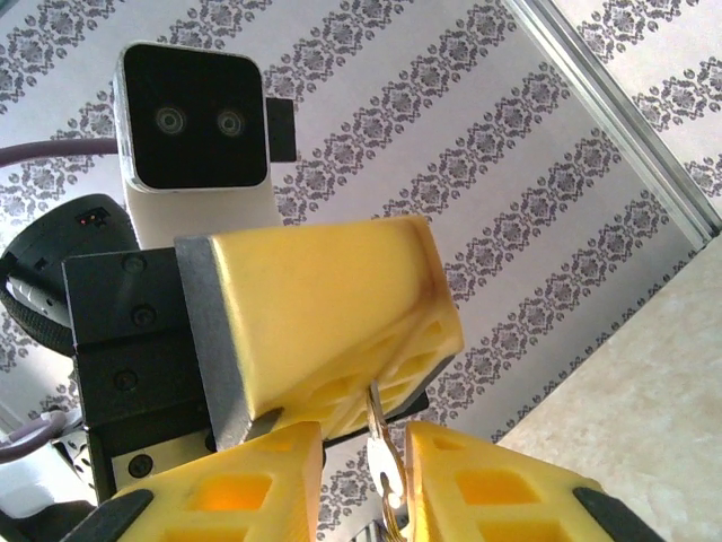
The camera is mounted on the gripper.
Of the two, the spot at pixel (28, 176) and the key @ (379, 443), which one is farther back?

the spot at pixel (28, 176)

What distance is the spot at pixel (155, 110) from the camera at, in cm? Roughly is fine. Say it as you would aloud.

thirteen centimetres

Could you check if the spot at pixel (362, 332) is closer to the camera than 20 centimetres? Reply YES or NO.

YES

What's the distance between the spot at pixel (486, 322) and the key @ (379, 443), in cm? Roughly is fine. Say it as you would aloud.

sixty-six centimetres

Tell me how far into the scene the spot at pixel (486, 322) sits, measured from the camera. Report lengths in cm. Roughly is fine. Say it as you would aloud.

seventy-two centimetres

